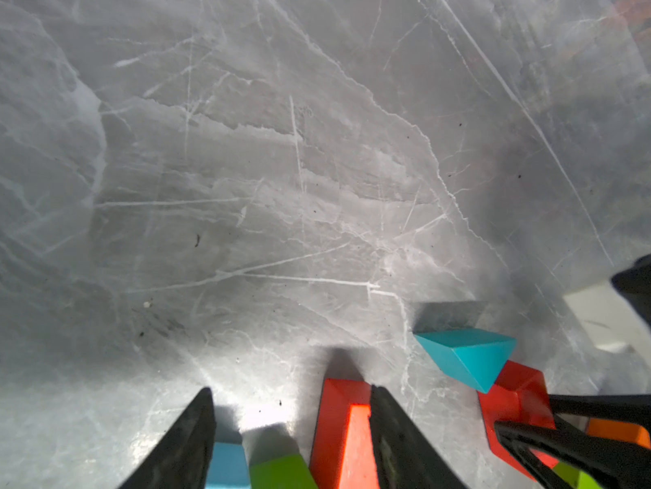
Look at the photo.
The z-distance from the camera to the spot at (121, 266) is 118 millimeters.
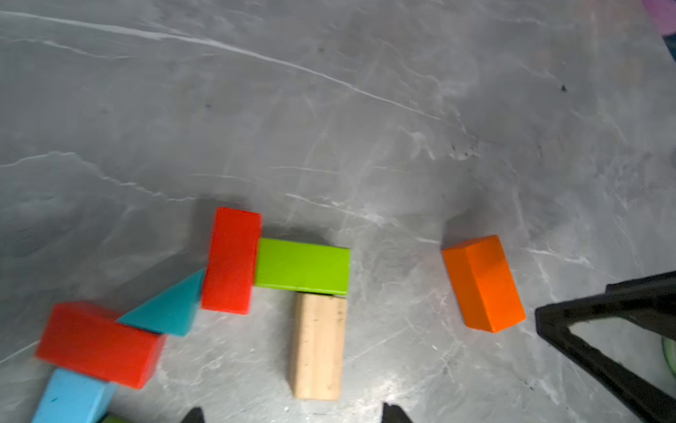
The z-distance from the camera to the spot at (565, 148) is 319 millimeters.
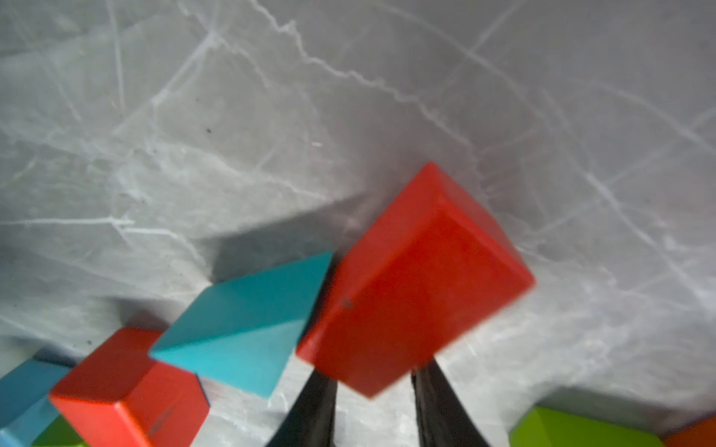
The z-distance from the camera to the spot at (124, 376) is 102 millimeters.
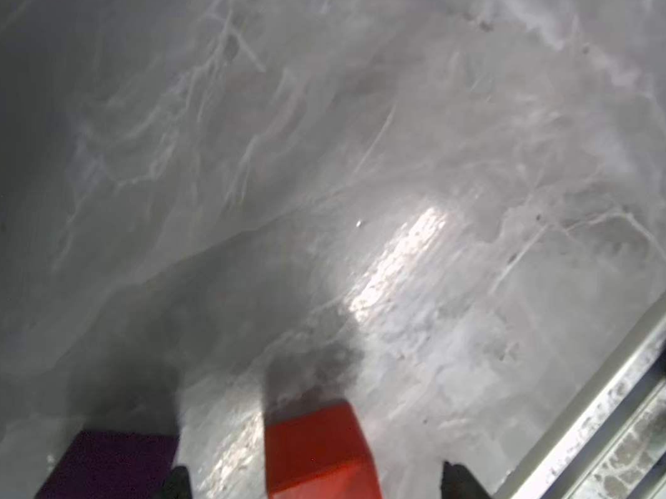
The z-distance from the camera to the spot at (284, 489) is 107 millimeters.
